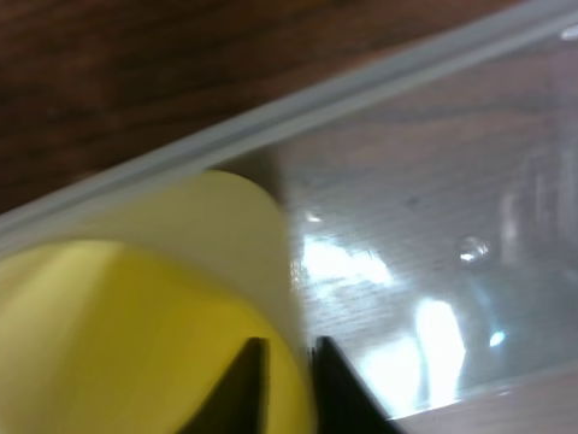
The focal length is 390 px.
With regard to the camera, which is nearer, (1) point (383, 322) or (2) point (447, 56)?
(2) point (447, 56)

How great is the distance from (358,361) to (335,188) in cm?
9.0

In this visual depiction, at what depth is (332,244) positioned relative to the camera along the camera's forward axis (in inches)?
6.59

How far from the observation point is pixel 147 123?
149 millimetres

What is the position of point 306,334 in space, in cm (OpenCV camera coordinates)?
(0.8, 5.5, 18.3)

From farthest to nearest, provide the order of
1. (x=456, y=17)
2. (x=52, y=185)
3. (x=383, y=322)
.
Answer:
1. (x=383, y=322)
2. (x=52, y=185)
3. (x=456, y=17)

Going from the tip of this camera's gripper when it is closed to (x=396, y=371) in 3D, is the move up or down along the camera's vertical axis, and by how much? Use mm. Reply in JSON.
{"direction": "down", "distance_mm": 42}

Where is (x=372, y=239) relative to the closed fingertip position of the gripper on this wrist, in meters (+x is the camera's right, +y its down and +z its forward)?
(0.038, -0.024, 0.072)

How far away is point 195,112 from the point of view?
0.147 meters

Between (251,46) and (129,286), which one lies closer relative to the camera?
(251,46)

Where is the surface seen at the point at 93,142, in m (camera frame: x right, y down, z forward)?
(-0.077, -0.029, 0.152)

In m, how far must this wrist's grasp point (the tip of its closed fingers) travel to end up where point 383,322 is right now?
0.100

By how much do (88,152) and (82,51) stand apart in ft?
0.123

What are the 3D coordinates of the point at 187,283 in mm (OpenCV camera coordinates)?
(-43, 28, 166)

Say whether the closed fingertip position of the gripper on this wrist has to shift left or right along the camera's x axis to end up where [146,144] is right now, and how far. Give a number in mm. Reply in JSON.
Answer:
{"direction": "left", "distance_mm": 53}

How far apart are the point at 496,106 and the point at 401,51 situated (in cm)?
4.2

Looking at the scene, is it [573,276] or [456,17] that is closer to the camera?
[456,17]

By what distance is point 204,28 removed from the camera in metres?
0.137

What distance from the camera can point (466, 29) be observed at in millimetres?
138

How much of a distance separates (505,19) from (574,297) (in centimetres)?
12.5

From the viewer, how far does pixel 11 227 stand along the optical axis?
0.164 meters

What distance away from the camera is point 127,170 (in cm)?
15.5

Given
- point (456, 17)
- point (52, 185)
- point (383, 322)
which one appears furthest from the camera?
point (383, 322)

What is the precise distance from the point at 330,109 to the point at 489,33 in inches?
2.40

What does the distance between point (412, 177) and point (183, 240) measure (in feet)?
0.317

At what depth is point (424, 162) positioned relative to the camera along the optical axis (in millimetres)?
155

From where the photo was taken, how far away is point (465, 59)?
14.2 centimetres
